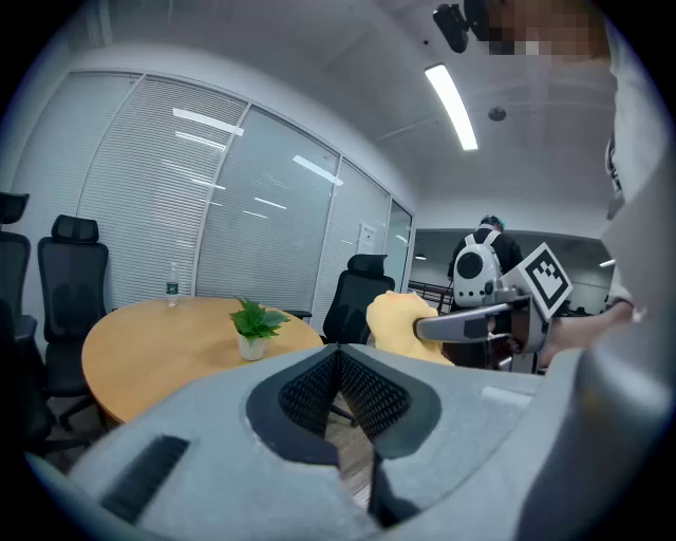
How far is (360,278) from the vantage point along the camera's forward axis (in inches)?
44.69

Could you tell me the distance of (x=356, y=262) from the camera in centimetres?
119.6

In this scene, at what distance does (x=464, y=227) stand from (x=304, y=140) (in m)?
2.86

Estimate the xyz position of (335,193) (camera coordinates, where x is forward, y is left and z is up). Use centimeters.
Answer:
(167.8, 4.5, 82.2)

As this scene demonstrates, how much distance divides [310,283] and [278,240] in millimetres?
535

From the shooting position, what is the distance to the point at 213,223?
0.98m

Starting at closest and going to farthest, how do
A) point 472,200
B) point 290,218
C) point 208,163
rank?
point 208,163 < point 290,218 < point 472,200

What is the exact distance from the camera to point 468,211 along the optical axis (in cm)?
235.7

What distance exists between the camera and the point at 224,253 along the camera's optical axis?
3.461 ft

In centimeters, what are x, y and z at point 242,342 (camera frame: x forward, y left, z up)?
(44.1, 31.3, -24.3)

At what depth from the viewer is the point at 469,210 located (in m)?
2.34

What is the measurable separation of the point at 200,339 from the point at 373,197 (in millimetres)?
2321

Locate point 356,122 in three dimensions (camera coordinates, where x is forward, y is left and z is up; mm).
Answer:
(1769, -238, 2041)

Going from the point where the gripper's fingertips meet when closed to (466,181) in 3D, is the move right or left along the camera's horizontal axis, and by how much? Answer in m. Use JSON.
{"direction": "right", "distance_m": 2.432}

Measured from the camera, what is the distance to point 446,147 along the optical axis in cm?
218.4

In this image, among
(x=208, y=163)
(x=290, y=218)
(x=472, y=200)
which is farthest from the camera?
(x=472, y=200)

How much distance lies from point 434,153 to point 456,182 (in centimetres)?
71.1

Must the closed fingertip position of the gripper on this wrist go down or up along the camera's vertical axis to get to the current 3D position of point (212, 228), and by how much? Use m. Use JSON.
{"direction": "up", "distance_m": 0.340}

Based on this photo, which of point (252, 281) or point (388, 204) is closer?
point (252, 281)

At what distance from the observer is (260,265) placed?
1.25 m

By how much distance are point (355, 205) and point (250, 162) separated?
1.25m

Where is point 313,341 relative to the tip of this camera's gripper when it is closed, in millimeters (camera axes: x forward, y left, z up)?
(587, 130, -291)

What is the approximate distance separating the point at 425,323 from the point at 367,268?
3.060 ft

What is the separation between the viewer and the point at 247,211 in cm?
113.1

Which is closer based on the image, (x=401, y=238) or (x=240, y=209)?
(x=240, y=209)

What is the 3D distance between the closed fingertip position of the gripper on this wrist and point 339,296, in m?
1.13

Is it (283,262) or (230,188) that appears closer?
(230,188)
